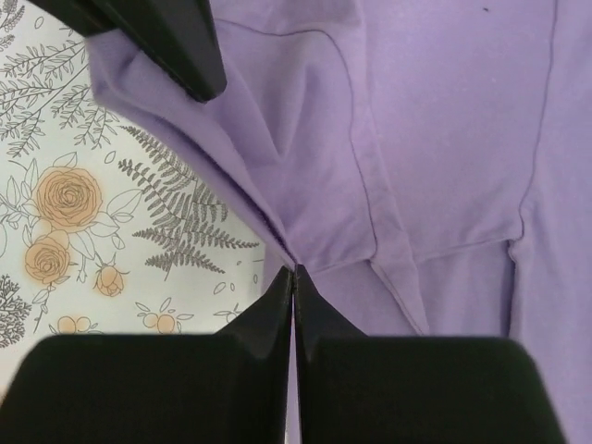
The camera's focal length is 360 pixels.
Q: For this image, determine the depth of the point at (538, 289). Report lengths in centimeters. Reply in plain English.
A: The point at (538, 289) lies at roughly 23.6 cm from the camera.
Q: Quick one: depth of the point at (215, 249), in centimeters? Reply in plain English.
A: Along the camera's viewing axis, the point at (215, 249) is 23.0 cm out.
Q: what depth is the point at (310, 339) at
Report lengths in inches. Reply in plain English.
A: The range from the camera to the point at (310, 339) is 2.9 in.
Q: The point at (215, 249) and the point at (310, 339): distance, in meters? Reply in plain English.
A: The straight-line distance between the point at (215, 249) and the point at (310, 339) is 0.164 m.
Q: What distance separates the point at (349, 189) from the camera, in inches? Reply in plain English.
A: Measured from the camera, the point at (349, 189) is 9.0 in away.
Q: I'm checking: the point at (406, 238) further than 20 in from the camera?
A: No.
